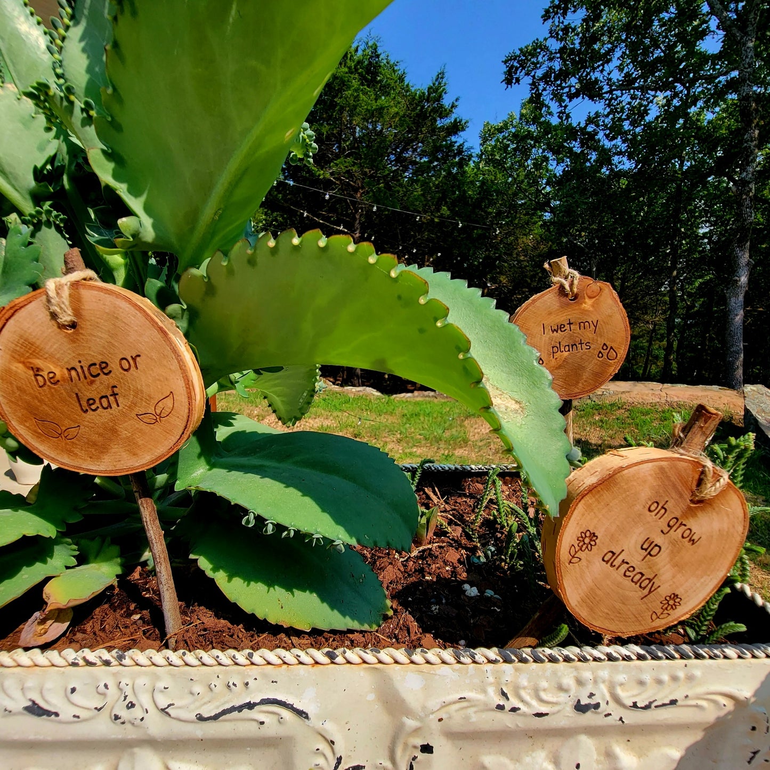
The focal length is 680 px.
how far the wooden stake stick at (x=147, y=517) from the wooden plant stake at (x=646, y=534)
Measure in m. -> 0.207
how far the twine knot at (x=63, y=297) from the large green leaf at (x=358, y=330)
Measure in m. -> 0.101
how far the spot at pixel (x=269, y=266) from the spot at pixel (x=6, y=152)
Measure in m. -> 0.137
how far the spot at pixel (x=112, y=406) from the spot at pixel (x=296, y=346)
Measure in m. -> 0.070
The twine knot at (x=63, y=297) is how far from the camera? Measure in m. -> 0.227
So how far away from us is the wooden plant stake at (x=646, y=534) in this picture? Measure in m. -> 0.279
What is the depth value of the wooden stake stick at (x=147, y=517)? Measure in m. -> 0.286
